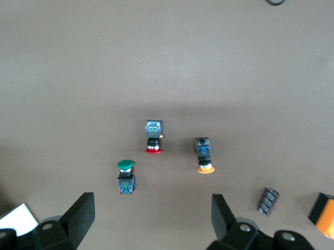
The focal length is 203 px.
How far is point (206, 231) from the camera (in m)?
0.54
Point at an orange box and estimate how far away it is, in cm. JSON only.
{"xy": [324, 214], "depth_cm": 47.1}
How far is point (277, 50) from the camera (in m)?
0.44
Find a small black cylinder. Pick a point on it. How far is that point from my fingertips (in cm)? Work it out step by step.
Where the fingertips would meet: at (154, 199), depth ≈ 16.4 cm
Small black cylinder: at (268, 201), depth ≈ 48.7 cm
Ahead = object depth − fingertip depth = 48.7 − 16.4 = 32.3 cm
Right of the fingertips ≈ 25.3 cm
Down from the fingertips ≈ 12.4 cm
Distance = √(ahead² + right² + down²) = √(32.3² + 25.3² + 12.4²) = 42.9 cm
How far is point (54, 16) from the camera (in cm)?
45.3
